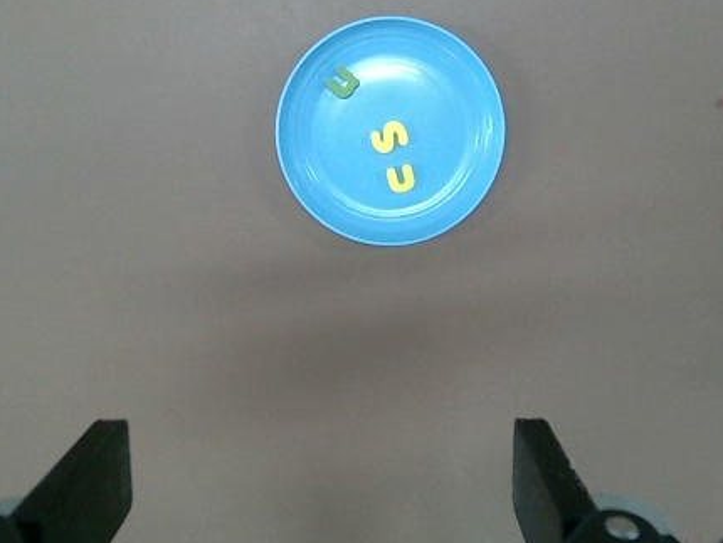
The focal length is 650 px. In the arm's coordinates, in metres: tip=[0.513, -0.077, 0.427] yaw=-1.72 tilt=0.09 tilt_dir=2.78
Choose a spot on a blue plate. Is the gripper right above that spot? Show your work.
Blue plate: pixel (390, 120)
Spot straight below the gripper: (362, 174)
Gap right in the image ≈ 0.026 m
Gap up in the image ≈ 0.047 m
Image right, in the arm's axes = (cos(yaw), sin(yaw)) = (cos(-1.72), sin(-1.72)) = (-0.149, -0.989)
Image up, in the arm's axes = (-sin(yaw), cos(yaw)) = (0.989, -0.149)
Move = gap right × image right + gap up × image up = 0.026 × (-0.149, -0.989) + 0.047 × (0.989, -0.149) = (0.043, -0.033) m
Goal = tip + move = (0.513, -0.077) + (0.043, -0.033) = (0.556, -0.110) m
Distance to move = √(0.043² + (-0.033)²) = 0.054 m
Lined up (within 0.02 m)? 0.054 ≥ 0.02, so no
